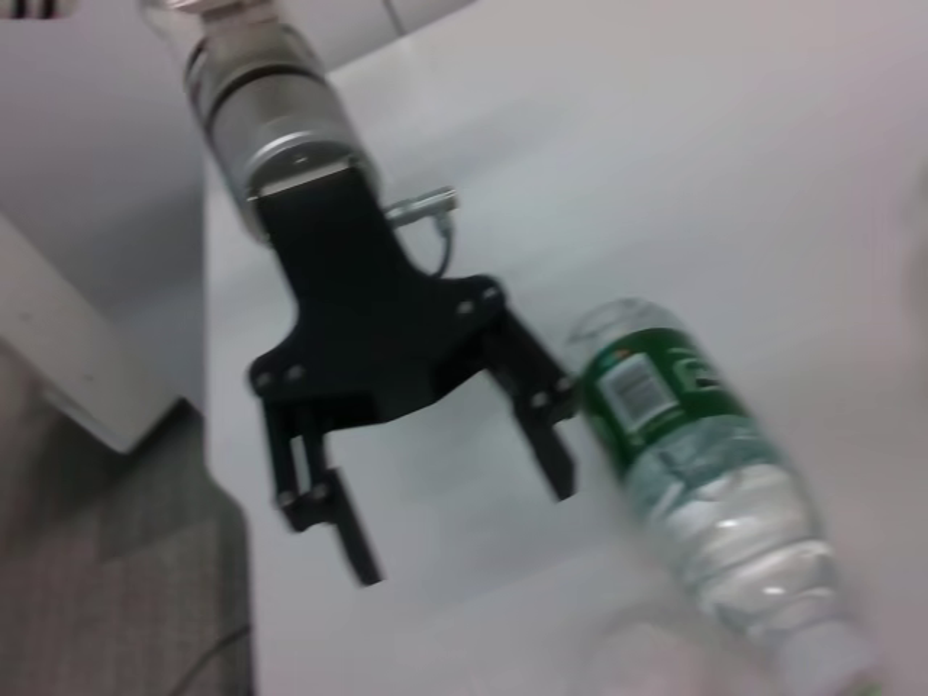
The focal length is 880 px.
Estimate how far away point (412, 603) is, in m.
0.39
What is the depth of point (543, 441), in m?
0.27
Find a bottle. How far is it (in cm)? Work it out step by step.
Position in the image: (722, 503)
Edge pixels: (663, 551), (789, 465)
Size in the image = √((789 − 663)² + (551 − 465)²) = 153 px
Real size ≈ 5.4 cm
Depth = focal length × real size / size in the image = 880 × 5.4 / 153 = 31.1 cm
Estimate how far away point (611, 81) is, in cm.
60.4
